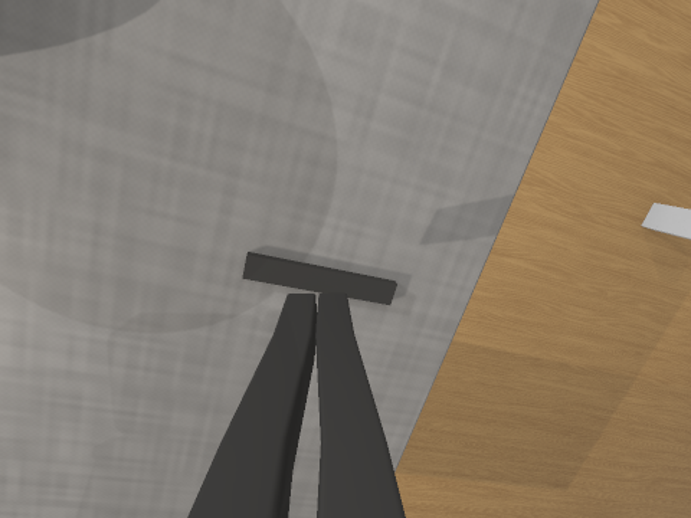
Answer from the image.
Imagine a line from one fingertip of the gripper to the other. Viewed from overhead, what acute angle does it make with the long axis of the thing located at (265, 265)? 15 degrees
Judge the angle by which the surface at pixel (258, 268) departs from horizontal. 0 degrees
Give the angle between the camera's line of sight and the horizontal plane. 69 degrees
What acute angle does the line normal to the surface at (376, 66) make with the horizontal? 90 degrees
